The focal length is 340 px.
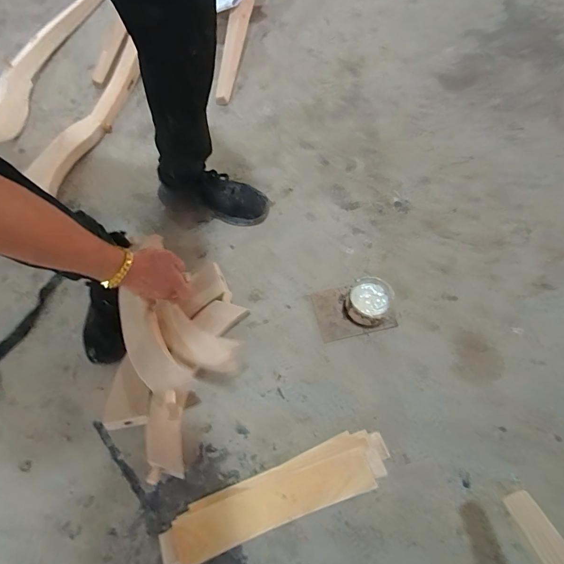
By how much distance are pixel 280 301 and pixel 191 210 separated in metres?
0.31

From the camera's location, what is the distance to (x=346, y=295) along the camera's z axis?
67.4 centimetres

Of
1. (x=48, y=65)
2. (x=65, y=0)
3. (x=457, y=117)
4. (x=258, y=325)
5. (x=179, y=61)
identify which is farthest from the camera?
(x=65, y=0)

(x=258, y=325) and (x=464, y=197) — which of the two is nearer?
(x=258, y=325)

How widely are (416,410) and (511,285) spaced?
0.32 m

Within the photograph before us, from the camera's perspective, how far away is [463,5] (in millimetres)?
1163

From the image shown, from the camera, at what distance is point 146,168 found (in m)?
0.88

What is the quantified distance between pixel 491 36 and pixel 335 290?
103.5 centimetres

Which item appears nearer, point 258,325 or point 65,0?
point 258,325

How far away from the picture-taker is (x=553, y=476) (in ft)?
1.76

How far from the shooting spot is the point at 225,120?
93.6 cm

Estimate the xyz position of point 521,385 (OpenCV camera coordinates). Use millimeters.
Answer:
(413, 178, 589)

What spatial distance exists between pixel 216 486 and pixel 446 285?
556mm

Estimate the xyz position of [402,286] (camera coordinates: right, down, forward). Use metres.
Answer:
(0.241, 0.010, 0.680)

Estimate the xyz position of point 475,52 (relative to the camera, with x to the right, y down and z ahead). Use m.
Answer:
(0.595, -0.706, 1.048)

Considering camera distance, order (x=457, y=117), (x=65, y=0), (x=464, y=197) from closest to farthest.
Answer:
1. (x=464, y=197)
2. (x=457, y=117)
3. (x=65, y=0)

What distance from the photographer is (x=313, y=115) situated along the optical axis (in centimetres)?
91.1

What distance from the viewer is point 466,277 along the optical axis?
68.1cm

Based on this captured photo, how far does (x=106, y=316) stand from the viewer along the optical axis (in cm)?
61.9

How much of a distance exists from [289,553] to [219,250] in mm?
551

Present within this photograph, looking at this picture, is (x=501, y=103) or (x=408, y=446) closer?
(x=408, y=446)

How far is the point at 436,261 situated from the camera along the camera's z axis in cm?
70.2

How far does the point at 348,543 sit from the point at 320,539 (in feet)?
0.14
